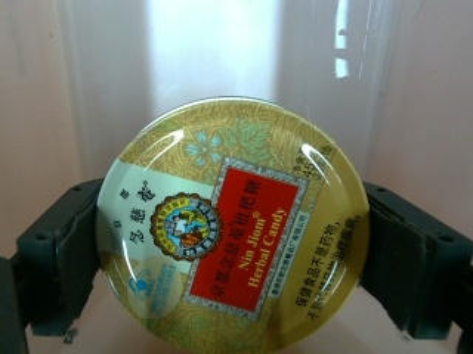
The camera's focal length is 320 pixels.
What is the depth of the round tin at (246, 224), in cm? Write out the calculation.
True size ~ 6.1 cm
Edges: (98, 224), (367, 224)
Size in the image = 367 - 98 = 269 px
Distance from the camera = focal length * true size / size in the image = 320 * 6.1 / 269 = 7.3 cm
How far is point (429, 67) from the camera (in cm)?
14.4
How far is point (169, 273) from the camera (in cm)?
7.4
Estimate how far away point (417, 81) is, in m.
0.147
